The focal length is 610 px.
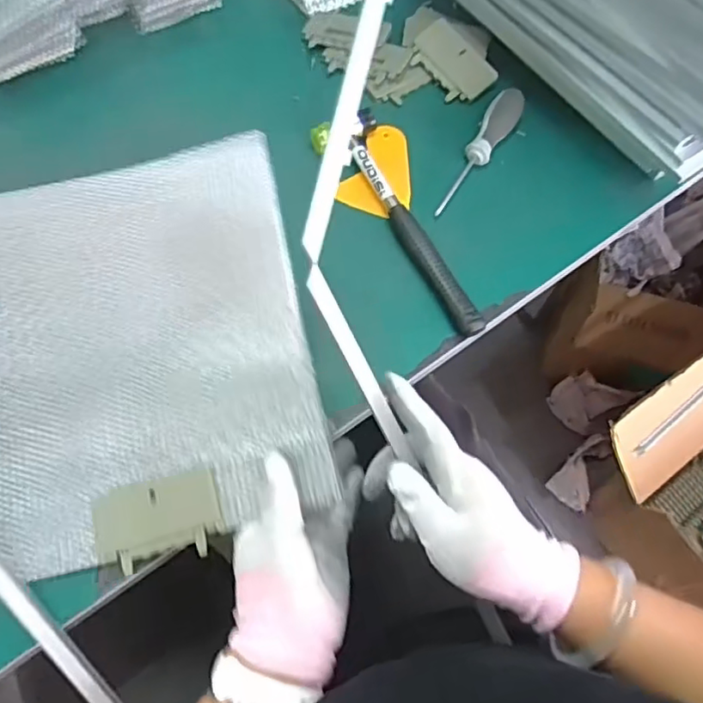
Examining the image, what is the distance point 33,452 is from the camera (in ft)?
1.46

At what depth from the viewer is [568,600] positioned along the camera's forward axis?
1.221 feet

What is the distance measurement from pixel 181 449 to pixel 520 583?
0.25 meters

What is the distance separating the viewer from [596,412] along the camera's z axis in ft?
3.98

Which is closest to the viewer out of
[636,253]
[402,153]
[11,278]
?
[11,278]

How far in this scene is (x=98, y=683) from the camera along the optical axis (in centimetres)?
40.9

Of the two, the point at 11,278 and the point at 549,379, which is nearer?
the point at 11,278

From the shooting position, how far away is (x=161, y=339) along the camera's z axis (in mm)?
480

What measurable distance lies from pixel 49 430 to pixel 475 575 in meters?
0.32

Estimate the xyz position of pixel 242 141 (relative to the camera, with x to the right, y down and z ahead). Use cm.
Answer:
(-9.6, -18.5, 53.8)

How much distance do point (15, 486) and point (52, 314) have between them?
0.14 m

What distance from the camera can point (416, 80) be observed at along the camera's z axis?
1.971 feet

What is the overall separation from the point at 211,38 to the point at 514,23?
0.998 feet

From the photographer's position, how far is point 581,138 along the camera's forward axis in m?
0.58

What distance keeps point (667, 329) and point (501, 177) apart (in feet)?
2.16

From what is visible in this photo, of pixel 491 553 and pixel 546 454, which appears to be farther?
pixel 546 454

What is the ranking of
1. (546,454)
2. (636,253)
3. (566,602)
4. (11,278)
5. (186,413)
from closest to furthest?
(566,602)
(186,413)
(11,278)
(636,253)
(546,454)

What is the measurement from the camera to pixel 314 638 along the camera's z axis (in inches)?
14.67

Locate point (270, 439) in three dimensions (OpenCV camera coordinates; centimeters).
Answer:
(-5.7, 6.2, 43.0)

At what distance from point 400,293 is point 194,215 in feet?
0.62

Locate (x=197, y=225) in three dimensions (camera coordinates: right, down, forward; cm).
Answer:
(-13.0, -10.6, 51.4)

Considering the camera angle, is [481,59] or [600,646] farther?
[481,59]

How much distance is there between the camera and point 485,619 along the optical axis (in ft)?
1.48
